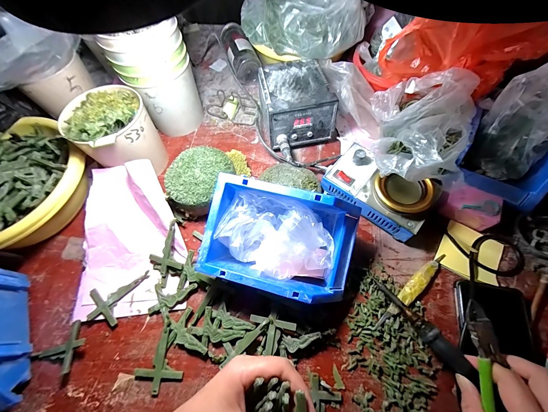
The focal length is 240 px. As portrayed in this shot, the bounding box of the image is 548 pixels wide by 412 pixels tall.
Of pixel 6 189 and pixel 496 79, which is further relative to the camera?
pixel 496 79

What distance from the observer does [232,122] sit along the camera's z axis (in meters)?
0.496

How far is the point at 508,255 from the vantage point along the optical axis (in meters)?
0.348

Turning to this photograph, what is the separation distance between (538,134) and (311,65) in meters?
0.342

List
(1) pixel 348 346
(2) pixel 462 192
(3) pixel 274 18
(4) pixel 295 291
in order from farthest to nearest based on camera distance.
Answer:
(3) pixel 274 18 → (2) pixel 462 192 → (1) pixel 348 346 → (4) pixel 295 291

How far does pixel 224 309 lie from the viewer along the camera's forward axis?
32.3cm

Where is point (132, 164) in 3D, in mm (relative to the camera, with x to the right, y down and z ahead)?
(-196, -58, 338)

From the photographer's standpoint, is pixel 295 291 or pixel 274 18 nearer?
pixel 295 291

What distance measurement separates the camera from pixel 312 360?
0.991 feet

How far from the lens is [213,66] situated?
0.585 m

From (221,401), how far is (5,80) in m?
0.519

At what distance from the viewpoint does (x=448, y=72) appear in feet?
1.058

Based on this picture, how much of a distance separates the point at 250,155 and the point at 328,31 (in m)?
0.247

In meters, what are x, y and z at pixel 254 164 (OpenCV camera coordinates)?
(-0.036, -0.075, 0.445)

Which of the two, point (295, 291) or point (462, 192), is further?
point (462, 192)

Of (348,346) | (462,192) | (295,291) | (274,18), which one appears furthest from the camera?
(274,18)

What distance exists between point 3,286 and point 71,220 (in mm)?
120

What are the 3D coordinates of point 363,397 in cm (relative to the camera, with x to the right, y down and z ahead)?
(10.3, 22.1, 28.2)

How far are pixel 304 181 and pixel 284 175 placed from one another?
3.3 centimetres

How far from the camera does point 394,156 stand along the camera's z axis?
301 mm

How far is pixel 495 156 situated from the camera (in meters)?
0.362

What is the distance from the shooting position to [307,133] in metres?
0.427

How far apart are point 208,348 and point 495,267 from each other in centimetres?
40.8
